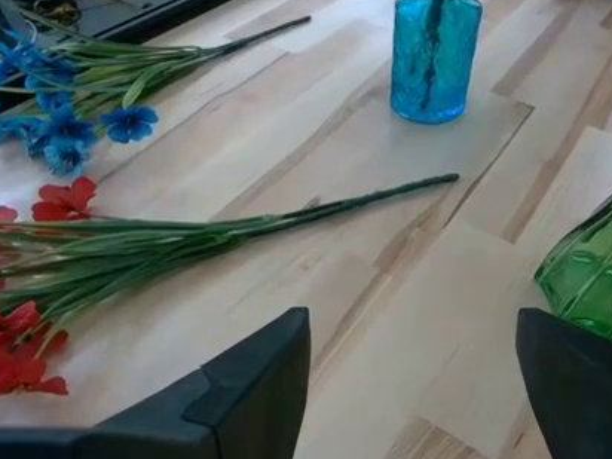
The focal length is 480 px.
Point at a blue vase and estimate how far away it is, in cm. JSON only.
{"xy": [438, 11], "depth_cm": 33.4}
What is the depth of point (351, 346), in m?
0.25
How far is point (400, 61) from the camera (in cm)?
36.3
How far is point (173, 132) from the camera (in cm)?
37.3
